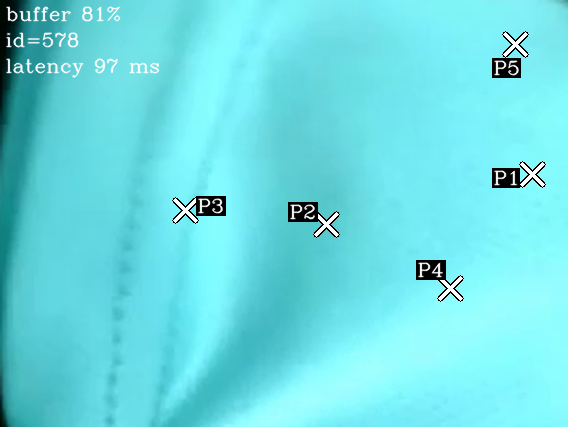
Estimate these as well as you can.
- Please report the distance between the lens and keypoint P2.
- Roughly 5.2 inches
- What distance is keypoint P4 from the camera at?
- Roughly 5.4 inches
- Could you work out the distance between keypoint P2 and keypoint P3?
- Roughly 0.8 inches
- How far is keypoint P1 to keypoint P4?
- Roughly 0.7 inches
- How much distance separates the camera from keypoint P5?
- Roughly 5.3 inches
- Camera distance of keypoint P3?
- Roughly 5.1 inches
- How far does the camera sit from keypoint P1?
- Roughly 5.4 inches
